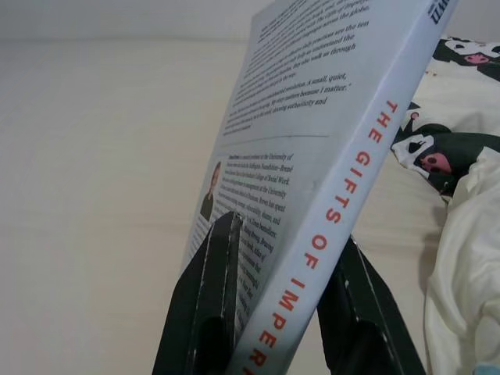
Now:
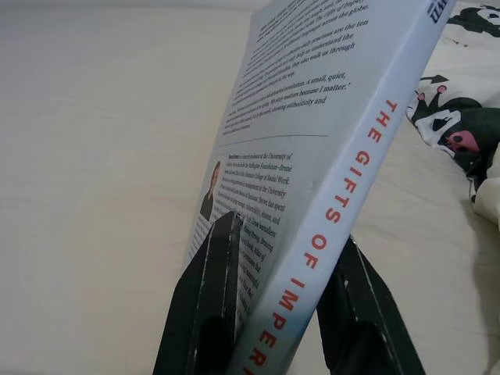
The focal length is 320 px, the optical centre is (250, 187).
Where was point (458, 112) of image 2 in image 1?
[431, 137]
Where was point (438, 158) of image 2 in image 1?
[413, 179]
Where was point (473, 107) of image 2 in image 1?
[443, 132]
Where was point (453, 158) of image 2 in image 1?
[427, 179]
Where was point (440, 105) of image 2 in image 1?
[413, 130]
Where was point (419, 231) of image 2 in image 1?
[397, 249]
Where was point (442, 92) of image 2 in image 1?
[415, 118]
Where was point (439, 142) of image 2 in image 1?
[414, 163]
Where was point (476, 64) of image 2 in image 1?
[444, 92]
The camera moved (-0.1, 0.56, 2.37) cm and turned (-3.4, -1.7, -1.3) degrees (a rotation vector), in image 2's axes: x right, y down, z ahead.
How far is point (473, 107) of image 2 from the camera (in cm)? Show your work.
In image 1: (443, 132)
Lens distortion: small
With the camera's turn undone = (443, 132) rotated by (3.4, 1.7, 1.3) degrees = (460, 116)
Parallax in x = 460 - 473 = -13 px
Pixels from centre = 460 - 250 = 210 px
Depth = (focal length * move right - pixels from centre * move ahead) / parallax = (320 * (-0.1) - 210 * 2.37) / (-13) = (-32 - 497.7) / (-13) = -529.7 / (-13) = 40.7 cm
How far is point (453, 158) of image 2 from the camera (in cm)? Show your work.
In image 1: (427, 179)
Lens distortion: small
With the camera's turn undone = (427, 179) rotated by (3.4, 1.7, 1.3) degrees = (441, 164)
Parallax in x = 441 - 453 = -12 px
Pixels from centre = 441 - 250 = 191 px
Depth = (focal length * move right - pixels from centre * move ahead) / parallax = (320 * (-0.1) - 191 * 2.37) / (-12) = (-32 - 452.67) / (-12) = -484.67 / (-12) = 40.4 cm
